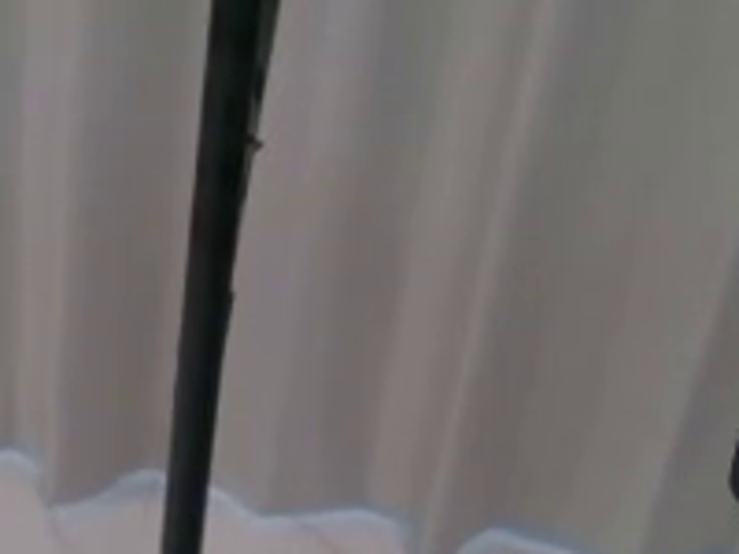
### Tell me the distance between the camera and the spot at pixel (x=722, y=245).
It's about 1.25 meters away.

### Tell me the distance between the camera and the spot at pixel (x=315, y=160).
It's about 1.21 meters away.

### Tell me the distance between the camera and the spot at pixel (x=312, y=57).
It's about 1.19 meters away.

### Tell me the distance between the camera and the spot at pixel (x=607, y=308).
It's about 1.30 meters away.

